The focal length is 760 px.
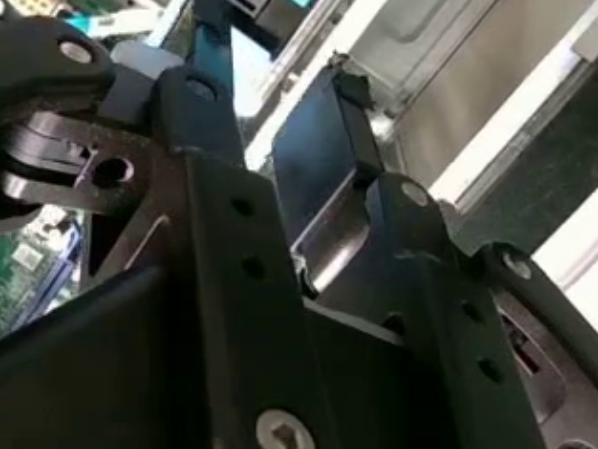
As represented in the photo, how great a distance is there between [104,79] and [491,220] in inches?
4.28

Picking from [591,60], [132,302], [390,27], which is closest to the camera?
[132,302]

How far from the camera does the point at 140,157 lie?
107 millimetres

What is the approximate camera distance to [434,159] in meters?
0.28

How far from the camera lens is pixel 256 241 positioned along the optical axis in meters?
0.09

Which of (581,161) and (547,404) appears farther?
(581,161)

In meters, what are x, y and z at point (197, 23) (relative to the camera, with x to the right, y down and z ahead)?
(-0.019, -0.037, 0.137)

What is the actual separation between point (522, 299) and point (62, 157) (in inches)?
2.78

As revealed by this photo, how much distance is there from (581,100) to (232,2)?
8.4cm

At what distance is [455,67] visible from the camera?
318mm

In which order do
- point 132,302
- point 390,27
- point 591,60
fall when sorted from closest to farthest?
point 132,302
point 591,60
point 390,27

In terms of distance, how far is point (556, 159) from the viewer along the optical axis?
6.90 inches

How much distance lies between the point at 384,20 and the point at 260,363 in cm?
28.3

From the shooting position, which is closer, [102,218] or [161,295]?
[161,295]

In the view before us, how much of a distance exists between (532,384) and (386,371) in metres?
0.03

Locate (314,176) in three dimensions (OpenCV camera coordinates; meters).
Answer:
(0.003, -0.009, 0.134)

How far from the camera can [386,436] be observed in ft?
0.27

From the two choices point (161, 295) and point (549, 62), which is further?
point (549, 62)

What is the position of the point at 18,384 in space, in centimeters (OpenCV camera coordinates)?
(-2.4, 1.4, 6.6)

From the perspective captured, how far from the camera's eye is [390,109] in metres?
0.35

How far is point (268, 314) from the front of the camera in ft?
0.26

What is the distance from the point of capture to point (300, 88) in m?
0.19
